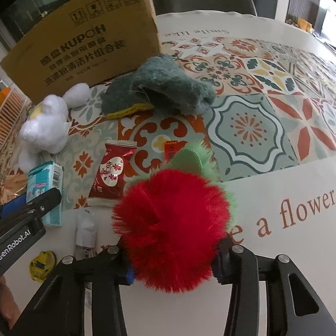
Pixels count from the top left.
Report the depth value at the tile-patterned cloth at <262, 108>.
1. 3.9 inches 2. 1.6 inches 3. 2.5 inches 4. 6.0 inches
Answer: 4.
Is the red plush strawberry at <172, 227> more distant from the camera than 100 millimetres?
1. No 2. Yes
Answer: 1.
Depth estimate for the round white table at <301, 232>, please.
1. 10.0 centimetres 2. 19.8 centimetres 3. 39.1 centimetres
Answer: 1.
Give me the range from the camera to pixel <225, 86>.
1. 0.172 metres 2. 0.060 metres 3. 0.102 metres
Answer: 1.
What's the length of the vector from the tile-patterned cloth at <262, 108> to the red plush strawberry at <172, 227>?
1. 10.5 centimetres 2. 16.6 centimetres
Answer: 2.
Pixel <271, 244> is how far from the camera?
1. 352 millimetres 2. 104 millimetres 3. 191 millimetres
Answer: 2.
